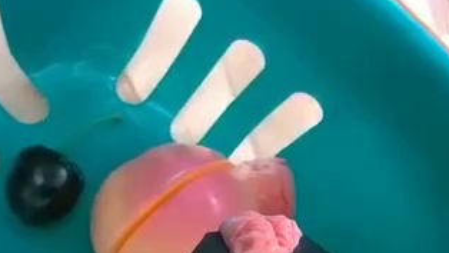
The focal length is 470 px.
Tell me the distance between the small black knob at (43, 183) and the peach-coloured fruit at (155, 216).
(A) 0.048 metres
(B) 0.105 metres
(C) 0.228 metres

A

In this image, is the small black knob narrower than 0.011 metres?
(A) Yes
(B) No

B

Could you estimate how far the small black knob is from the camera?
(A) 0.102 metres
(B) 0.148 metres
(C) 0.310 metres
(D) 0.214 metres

B

